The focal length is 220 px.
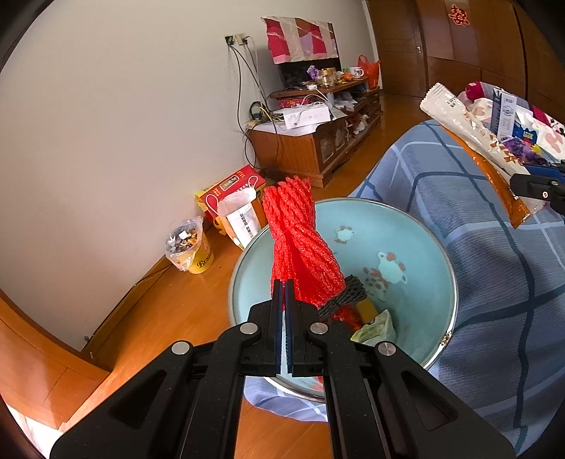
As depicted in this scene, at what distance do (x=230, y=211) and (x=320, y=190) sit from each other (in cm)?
60.4

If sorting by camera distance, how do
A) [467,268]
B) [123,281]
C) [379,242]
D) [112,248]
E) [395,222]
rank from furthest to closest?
[123,281]
[112,248]
[379,242]
[395,222]
[467,268]

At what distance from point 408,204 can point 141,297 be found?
128.4 centimetres

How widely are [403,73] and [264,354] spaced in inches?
167.57

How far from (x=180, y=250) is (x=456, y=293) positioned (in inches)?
40.75

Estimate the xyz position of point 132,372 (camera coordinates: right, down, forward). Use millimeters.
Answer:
(-714, 667, 685)

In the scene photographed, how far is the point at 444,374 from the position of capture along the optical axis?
0.413 ft

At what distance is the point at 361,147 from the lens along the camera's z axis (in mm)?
1598

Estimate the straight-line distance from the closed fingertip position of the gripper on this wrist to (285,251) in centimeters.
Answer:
2.6

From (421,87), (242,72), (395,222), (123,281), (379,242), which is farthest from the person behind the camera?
(421,87)

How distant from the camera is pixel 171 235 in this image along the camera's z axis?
3.377ft

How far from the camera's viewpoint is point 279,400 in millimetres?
323

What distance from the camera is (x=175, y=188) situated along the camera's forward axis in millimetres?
1067

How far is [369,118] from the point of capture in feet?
5.512

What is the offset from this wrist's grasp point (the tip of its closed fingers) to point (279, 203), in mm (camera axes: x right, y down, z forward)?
(-2, -57, 38)

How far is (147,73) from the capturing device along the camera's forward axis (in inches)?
27.58

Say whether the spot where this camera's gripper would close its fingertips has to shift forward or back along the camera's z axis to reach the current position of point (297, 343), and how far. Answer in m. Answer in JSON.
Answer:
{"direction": "back", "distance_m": 0.058}

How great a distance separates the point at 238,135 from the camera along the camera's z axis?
4.171 feet

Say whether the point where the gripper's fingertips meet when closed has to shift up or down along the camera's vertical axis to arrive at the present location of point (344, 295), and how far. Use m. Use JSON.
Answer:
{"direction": "down", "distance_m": 0.060}

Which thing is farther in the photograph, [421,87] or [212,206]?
[421,87]

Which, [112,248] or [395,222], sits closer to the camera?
[395,222]

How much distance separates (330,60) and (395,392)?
211.7cm

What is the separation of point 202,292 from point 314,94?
129.9cm

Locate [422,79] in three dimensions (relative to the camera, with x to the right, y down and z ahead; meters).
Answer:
(2.310, -2.522, 2.381)

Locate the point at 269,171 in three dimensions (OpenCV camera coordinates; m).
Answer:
(-0.091, -0.414, 1.448)

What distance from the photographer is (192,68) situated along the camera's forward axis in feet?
2.849

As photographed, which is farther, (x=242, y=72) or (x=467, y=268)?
(x=242, y=72)
